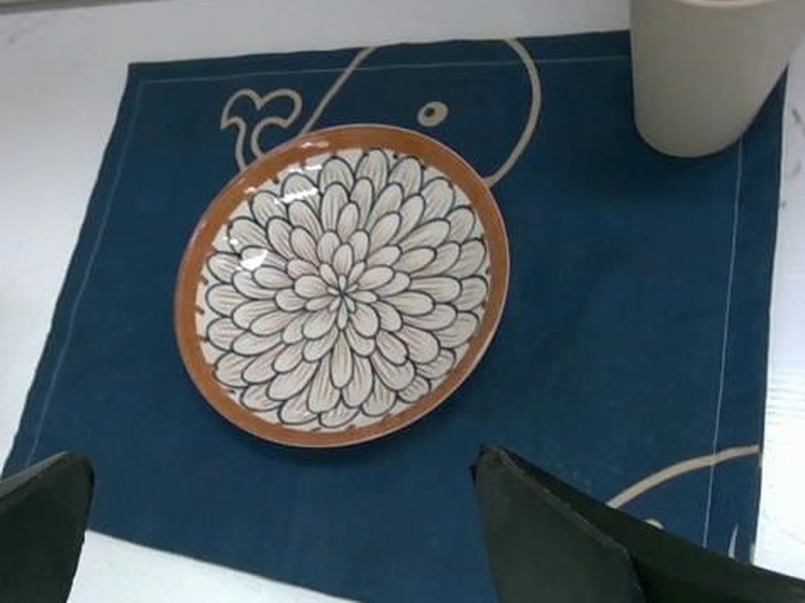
* **measured depth of the cup at (x=717, y=33) (inches):** 10.9
* **sensor-to-navy-blue rectangular cloth placemat at (x=619, y=376) distance (inches):** 14.0
* **the plate at (x=344, y=271) physical width (inches):** 8.0
